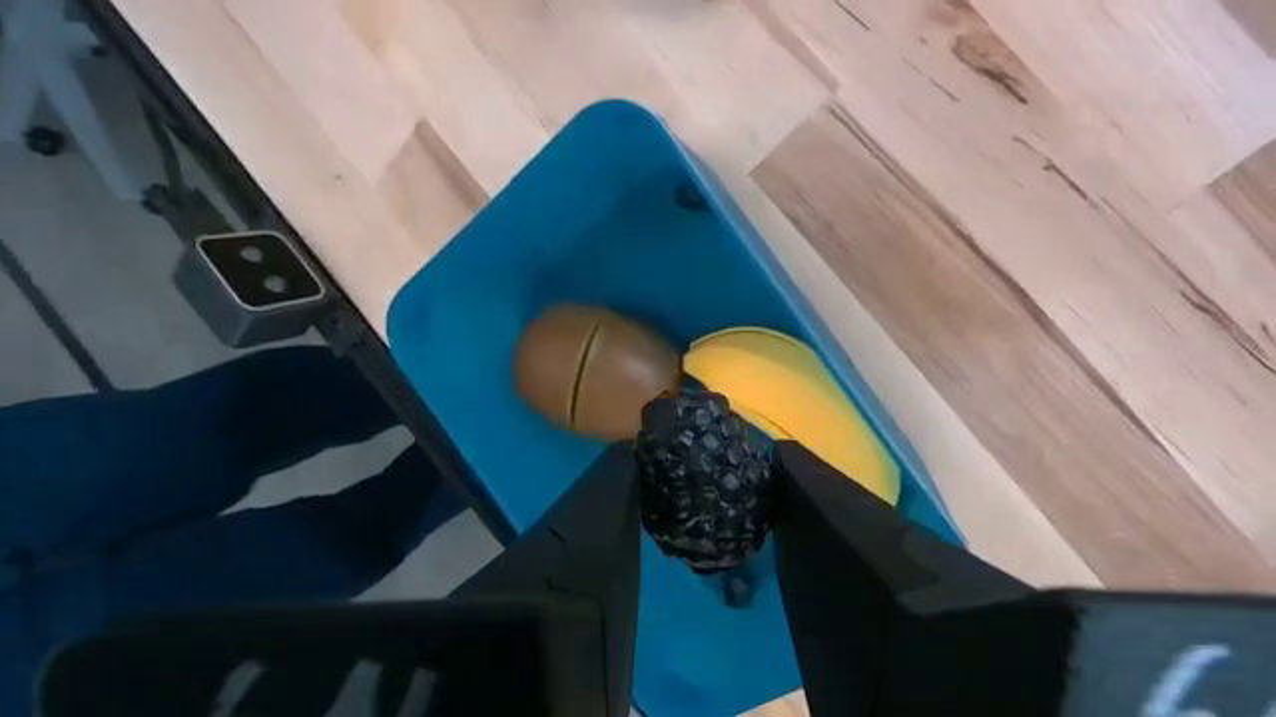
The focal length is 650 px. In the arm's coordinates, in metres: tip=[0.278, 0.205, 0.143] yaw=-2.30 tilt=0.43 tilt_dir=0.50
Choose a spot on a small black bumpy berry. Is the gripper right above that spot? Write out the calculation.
Small black bumpy berry: at (702, 455)
Spot straight below the gripper: (713, 467)
Gap right in the image ≈ 0.003 m
Gap up in the image ≈ 0.008 m
Image right, in the arm's axes = (cos(yaw), sin(yaw)) = (cos(-2.30), sin(-2.30)) = (-0.666, -0.746)
Image up, in the arm's axes = (-sin(yaw), cos(yaw)) = (0.746, -0.666)
Move = gap right × image right + gap up × image up = 0.003 × (-0.666, -0.746) + 0.008 × (0.746, -0.666) = (0.004, -0.008) m
New position = tip + move = (0.278, 0.205) + (0.004, -0.008) = (0.282, 0.197) m
Distance to move = √(0.004² + (-0.008)²) = 0.009 m
Lined up (within 0.02 m)? 0.009 < 0.02, so yes
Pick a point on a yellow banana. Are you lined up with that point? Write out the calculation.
Yellow banana: at (750, 361)
Spot straight below the gripper: (713, 467)
Gap right in the image ≈ -0.025 m (as if seen from straight overhead; perspective puts the point's pixel right of the landing spot)
Gap up in the image ≈ -0.009 m (as if seen from straight overhead; perspective puts the point's pixel above the landing spot)
Image right, in the arm's axes = (cos(yaw), sin(yaw)) = (cos(-2.30), sin(-2.30)) = (-0.666, -0.746)
Image up, in the arm's axes = (-sin(yaw), cos(yaw)) = (0.746, -0.666)
Move = gap right × image right + gap up × image up = -0.025 × (-0.666, -0.746) + (-0.009) × (0.746, -0.666) = (0.010, 0.025) m
New position = tip + move = (0.278, 0.205) + (0.010, 0.025) = (0.288, 0.230) m
Distance to move = √(0.010² + 0.025²) = 0.027 m
Lined up (within 0.02 m)? 0.027 ≥ 0.02, so no
